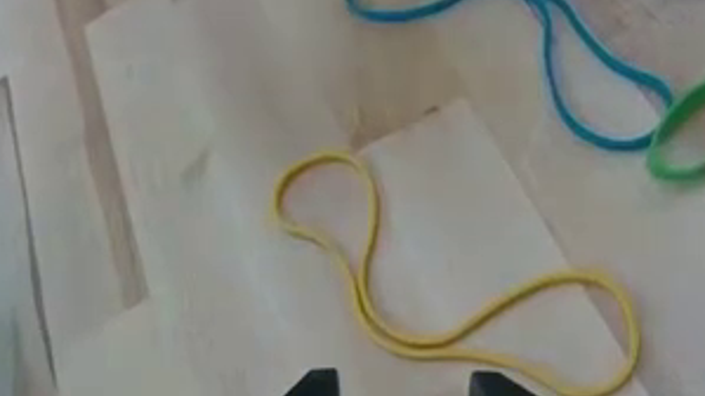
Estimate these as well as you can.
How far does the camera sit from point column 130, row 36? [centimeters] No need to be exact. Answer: approximately 34 centimeters
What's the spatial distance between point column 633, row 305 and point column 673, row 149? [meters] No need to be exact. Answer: approximately 0.05 meters
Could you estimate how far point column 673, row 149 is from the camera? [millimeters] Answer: approximately 229 millimeters
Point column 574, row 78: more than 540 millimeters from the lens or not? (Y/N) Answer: N
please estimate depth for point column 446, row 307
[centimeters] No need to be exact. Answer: approximately 23 centimeters
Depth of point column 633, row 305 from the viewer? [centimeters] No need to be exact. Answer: approximately 21 centimeters
